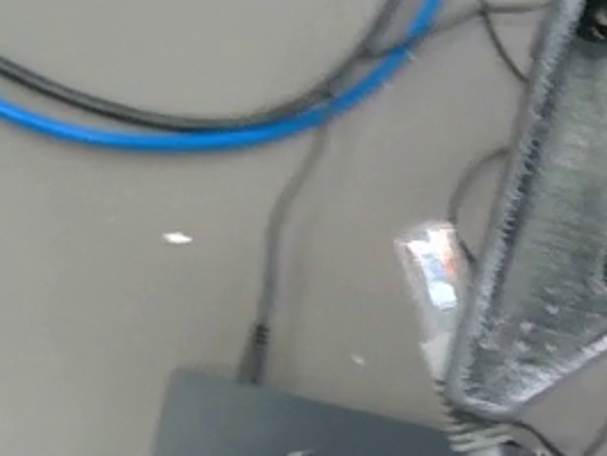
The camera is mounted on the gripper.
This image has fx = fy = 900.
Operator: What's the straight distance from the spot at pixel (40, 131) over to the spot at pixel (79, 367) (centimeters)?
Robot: 9.4
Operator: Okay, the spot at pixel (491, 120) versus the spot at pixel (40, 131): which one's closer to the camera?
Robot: spot at pixel (40, 131)
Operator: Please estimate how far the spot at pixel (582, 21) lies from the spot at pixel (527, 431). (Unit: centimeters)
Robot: 26.9
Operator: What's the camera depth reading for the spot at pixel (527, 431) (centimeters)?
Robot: 38.9
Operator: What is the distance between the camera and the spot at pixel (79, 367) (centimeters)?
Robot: 35.5
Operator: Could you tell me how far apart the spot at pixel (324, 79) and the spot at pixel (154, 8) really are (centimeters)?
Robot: 7.7
